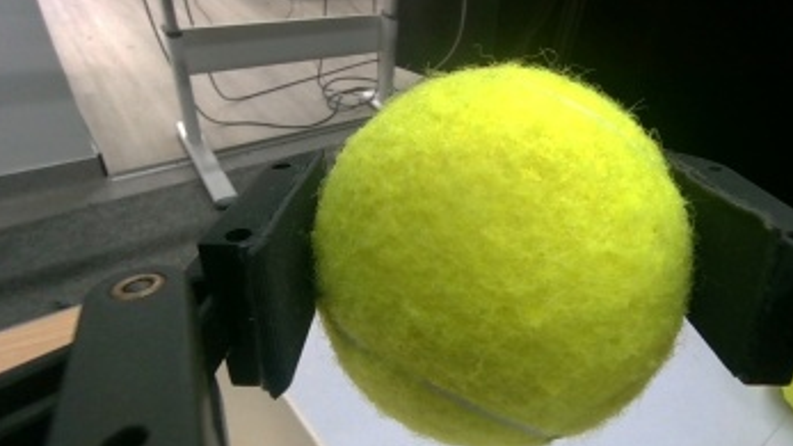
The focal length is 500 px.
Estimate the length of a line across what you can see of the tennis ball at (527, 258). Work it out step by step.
Physical span ~ 6.8 cm
Opposite edges: (316, 258), (691, 258)
Apparent span = 691 - 316 = 375 px
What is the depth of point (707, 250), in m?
0.093
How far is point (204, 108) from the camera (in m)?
1.955
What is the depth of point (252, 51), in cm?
165.7
